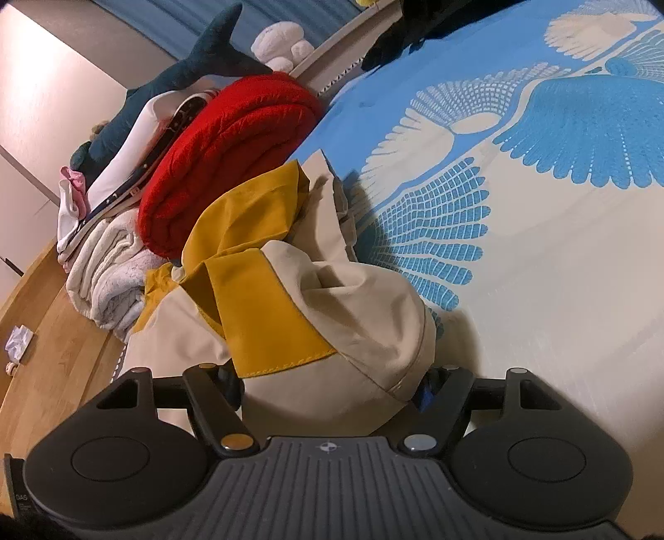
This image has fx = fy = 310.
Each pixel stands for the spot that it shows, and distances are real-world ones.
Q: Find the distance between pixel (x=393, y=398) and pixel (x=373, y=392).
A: 9 mm or so.
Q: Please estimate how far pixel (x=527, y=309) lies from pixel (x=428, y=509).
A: About 115 mm, straight-line.
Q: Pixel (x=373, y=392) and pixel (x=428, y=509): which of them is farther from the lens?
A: That's pixel (x=373, y=392).
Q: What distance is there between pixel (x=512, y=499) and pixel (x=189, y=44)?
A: It comes to 2103 mm.
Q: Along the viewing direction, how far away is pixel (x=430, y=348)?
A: Maybe 112 mm.
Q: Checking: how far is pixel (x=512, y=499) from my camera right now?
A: It's about 37 mm away.
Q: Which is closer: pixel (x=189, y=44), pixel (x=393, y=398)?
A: Pretty sure it's pixel (x=393, y=398).
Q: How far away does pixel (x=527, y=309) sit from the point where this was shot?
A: It's 122 mm away.
